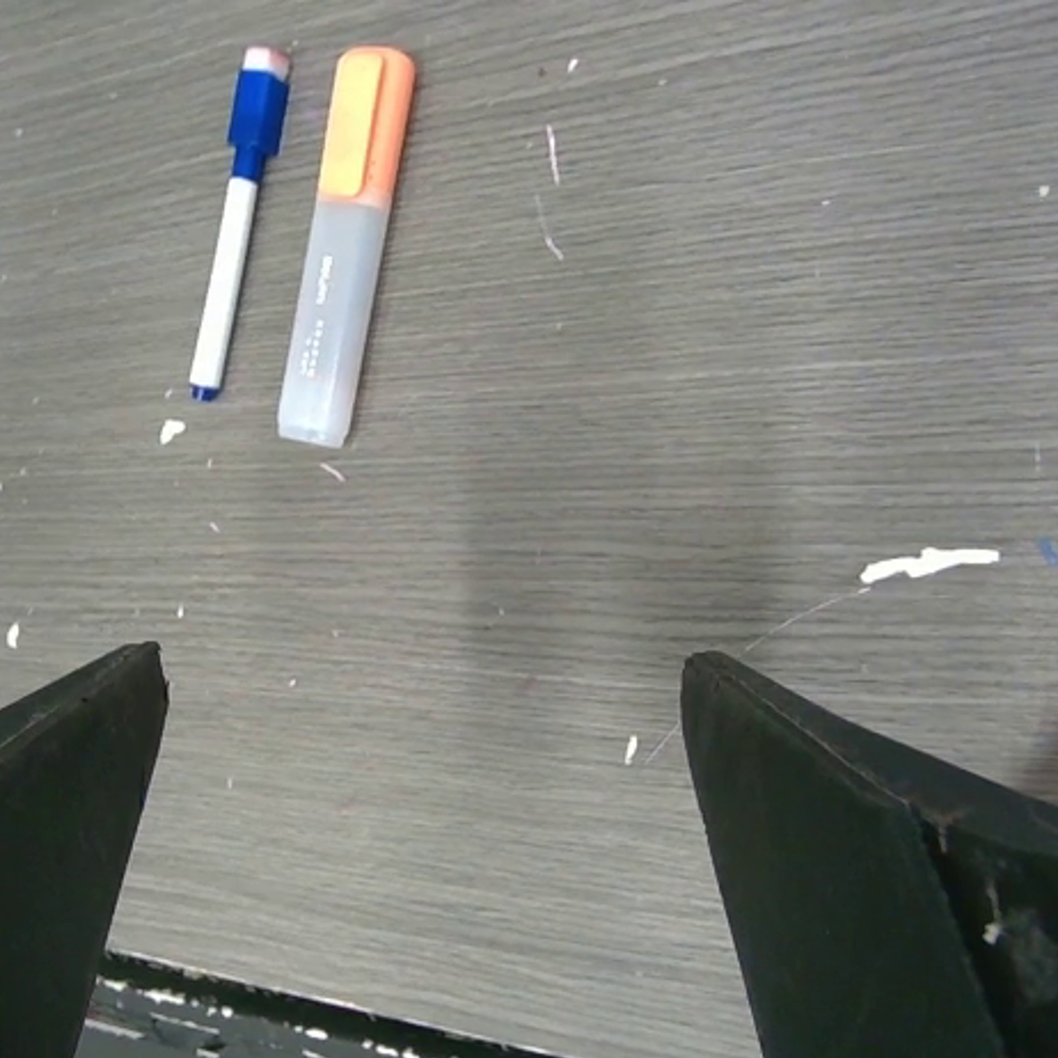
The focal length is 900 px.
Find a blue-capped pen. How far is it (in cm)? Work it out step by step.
Pixel: (257, 108)
Edges: (213, 397), (268, 49)
Size in pixels = √((268 - 213)² + (397 - 49)²) = 352 px
True size ≈ 10.9 cm
Depth = focal length · true size / size in pixels = 900 · 10.9 / 352 = 27.9 cm
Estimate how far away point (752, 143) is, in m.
0.235
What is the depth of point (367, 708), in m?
0.286
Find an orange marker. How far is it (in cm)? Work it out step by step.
Pixel: (369, 85)
Edges: (313, 443), (379, 48)
Size in pixels = √((379 - 313)² + (443 - 48)²) = 400 px
True size ≈ 11.5 cm
Depth = focal length · true size / size in pixels = 900 · 11.5 / 400 = 25.9 cm
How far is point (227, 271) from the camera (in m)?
0.289
